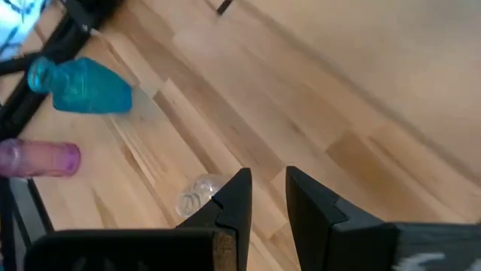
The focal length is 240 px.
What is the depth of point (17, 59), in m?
0.442
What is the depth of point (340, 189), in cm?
27.6
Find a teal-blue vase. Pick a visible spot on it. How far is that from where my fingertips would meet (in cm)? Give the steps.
Where the fingertips would meet: at (269, 177), depth ≈ 10.9 cm
Teal-blue vase: at (89, 89), depth ≈ 33.9 cm
Ahead = object depth - fingertip depth = 33.9 - 10.9 = 23.0 cm
Right of the fingertips ≈ -23.0 cm
Down from the fingertips ≈ -8.2 cm
Total distance = sqrt(ahead^2 + right^2 + down^2) = sqrt(23.0^2 + (-23.0)^2 + (-8.2)^2) = 33.5 cm
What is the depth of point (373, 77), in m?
0.278
